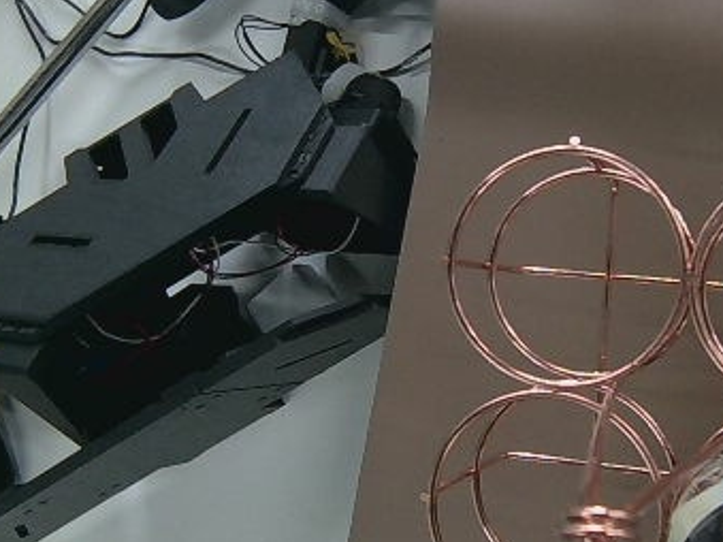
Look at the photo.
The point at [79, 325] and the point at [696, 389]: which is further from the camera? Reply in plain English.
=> The point at [79, 325], it's more distant.
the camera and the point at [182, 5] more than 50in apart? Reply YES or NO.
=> NO
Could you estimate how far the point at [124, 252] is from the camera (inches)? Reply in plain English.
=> Estimated at 24.8in.
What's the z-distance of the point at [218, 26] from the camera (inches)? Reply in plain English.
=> It's about 30.3in away.
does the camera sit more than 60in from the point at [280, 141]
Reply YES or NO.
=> NO
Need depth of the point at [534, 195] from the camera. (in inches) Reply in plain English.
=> Roughly 21.1in from the viewpoint.
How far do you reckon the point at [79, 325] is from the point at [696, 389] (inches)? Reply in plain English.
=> They're about 15.3in apart.
